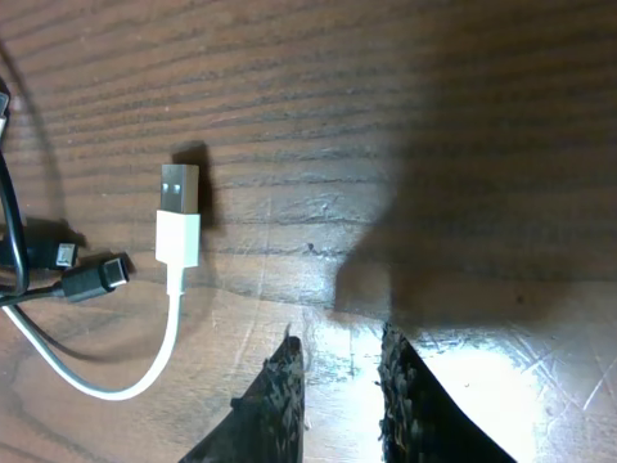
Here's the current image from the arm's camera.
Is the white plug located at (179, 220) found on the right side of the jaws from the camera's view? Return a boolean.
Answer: False
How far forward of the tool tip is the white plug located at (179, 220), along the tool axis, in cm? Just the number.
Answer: 2.7
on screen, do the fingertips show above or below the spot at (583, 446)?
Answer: Above
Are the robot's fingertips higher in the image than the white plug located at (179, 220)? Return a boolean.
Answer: False
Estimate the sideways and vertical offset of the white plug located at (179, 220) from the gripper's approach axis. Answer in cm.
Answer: 3.9 to the left and 2.9 up
